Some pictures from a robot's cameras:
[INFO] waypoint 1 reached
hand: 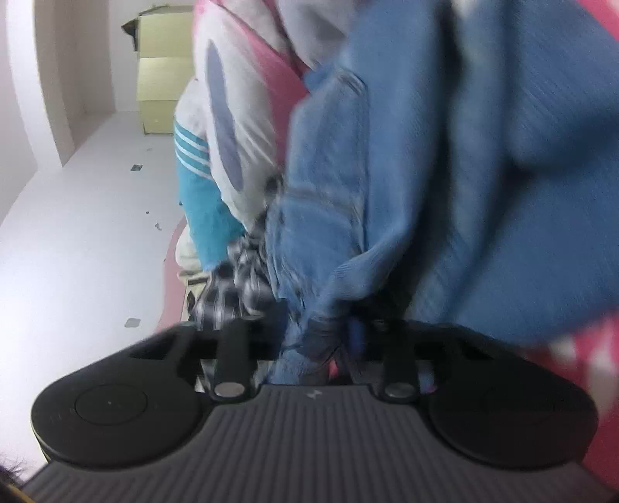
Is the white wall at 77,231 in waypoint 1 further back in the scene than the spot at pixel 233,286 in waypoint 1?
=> yes
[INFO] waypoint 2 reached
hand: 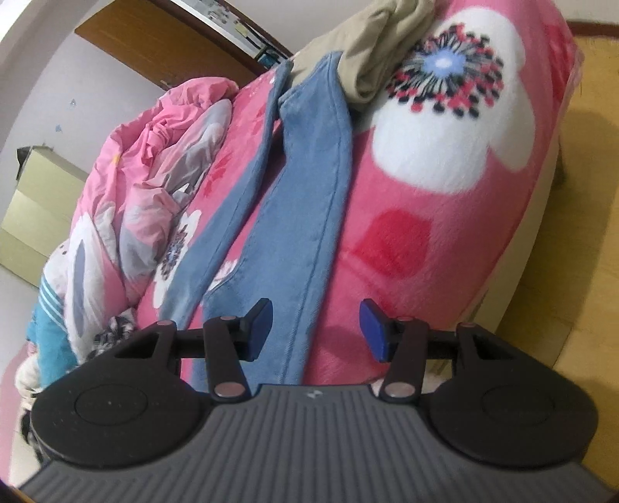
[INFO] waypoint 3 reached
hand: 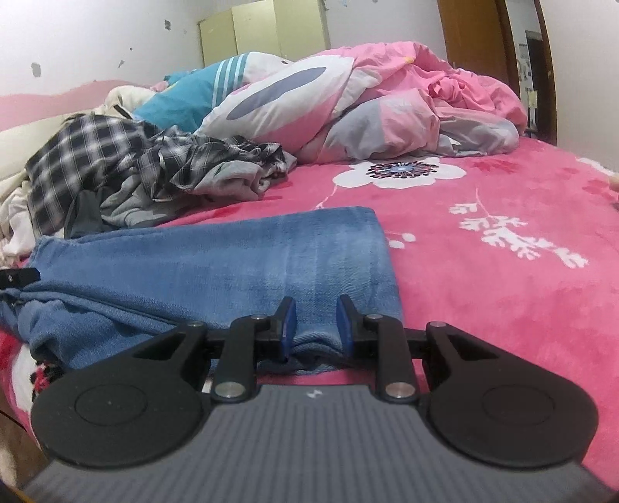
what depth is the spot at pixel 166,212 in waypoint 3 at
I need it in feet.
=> 1.4
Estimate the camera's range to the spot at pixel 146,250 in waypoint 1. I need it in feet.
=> 4.9
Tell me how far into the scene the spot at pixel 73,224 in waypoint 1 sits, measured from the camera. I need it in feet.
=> 4.5
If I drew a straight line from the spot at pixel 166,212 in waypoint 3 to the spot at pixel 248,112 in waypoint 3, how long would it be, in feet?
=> 0.9
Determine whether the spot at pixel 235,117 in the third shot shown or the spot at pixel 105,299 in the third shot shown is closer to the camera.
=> spot at pixel 105,299 in the third shot shown
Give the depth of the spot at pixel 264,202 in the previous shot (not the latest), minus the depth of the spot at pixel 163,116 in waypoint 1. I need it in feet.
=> -5.4
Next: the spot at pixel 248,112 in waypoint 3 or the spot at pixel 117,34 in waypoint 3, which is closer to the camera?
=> spot at pixel 248,112 in waypoint 3
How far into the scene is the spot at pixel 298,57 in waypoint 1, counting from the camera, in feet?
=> 1.1
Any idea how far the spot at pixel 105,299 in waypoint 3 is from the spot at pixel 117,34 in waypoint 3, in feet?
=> 6.7
